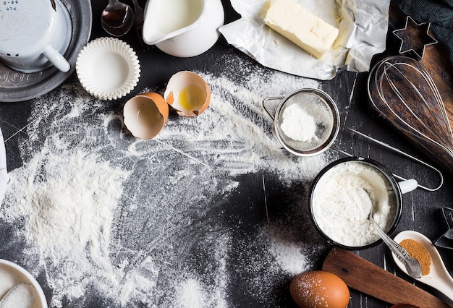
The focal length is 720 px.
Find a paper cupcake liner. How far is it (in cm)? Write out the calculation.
Position in the image: (108, 68)
Endpoints: (79, 53), (136, 84)
Size in the image = sqrt((136 - 79)^2 + (84 - 53)^2) = 65 px
Real size ≈ 6.4 cm
Distance from the camera = focal length * real size / size in the image = 720 * 6.4 / 65 = 70.9 cm
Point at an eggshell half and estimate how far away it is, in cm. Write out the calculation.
Position in the image: (187, 93)
Endpoints: (171, 77), (204, 110)
Size in the image = sqrt((204 - 171)^2 + (110 - 77)^2) = 47 px
Real size ≈ 4.6 cm
Distance from the camera = focal length * real size / size in the image = 720 * 4.6 / 47 = 70.5 cm
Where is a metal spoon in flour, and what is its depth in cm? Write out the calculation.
Position in the image: (399, 251)
Endpoints: (368, 214), (420, 276)
Size in the image = sqrt((420 - 368)^2 + (276 - 214)^2) = 81 px
Real size ≈ 7.5 cm
Distance from the camera = focal length * real size / size in the image = 720 * 7.5 / 81 = 66.7 cm
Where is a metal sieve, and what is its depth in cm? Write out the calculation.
Position in the image: (323, 127)
Endpoints: (263, 101), (442, 179)
Size in the image = sqrt((442 - 263)^2 + (179 - 101)^2) = 195 px
Real size ≈ 19.1 cm
Distance from the camera = focal length * real size / size in the image = 720 * 19.1 / 195 = 70.5 cm
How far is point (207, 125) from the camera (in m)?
0.722
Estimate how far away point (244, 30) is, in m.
0.718
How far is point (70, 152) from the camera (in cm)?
72.2
